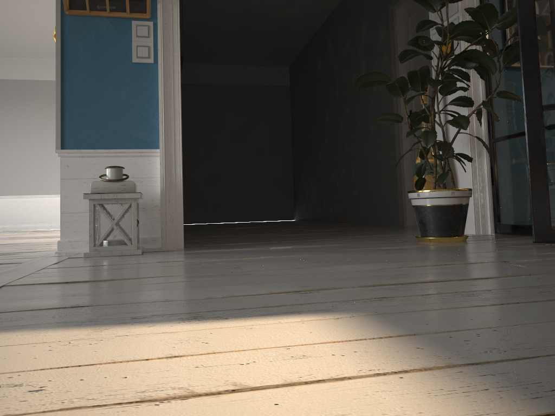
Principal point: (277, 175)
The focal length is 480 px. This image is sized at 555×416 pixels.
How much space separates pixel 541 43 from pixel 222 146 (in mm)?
7076

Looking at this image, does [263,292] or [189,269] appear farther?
[189,269]

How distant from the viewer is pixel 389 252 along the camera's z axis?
2217mm

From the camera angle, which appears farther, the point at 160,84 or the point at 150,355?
the point at 160,84

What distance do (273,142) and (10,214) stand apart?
4782 mm

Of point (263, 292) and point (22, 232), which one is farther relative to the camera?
point (22, 232)

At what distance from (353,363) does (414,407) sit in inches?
6.0

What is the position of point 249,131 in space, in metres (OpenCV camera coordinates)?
(-0.54, -0.83, 9.14)

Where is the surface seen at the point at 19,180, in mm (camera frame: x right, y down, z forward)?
(-4427, 83, 8237)

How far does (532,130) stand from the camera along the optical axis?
233 centimetres

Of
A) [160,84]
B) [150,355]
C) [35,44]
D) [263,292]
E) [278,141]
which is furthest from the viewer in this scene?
[278,141]

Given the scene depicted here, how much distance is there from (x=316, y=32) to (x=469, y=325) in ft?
23.7

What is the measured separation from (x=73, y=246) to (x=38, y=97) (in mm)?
6660

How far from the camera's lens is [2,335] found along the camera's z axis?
2.86 ft

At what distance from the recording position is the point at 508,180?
316 cm

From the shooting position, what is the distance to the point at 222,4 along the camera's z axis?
6456 millimetres

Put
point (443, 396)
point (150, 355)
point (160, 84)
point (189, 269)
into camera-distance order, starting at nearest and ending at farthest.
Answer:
point (443, 396), point (150, 355), point (189, 269), point (160, 84)

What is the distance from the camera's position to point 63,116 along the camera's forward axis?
9.17 ft

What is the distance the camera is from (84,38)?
2851 mm

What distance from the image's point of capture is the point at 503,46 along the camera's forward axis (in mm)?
3176

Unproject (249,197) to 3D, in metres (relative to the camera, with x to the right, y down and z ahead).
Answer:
(-0.54, 0.42, 9.04)

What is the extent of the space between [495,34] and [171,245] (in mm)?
2547

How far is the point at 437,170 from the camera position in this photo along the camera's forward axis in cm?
337
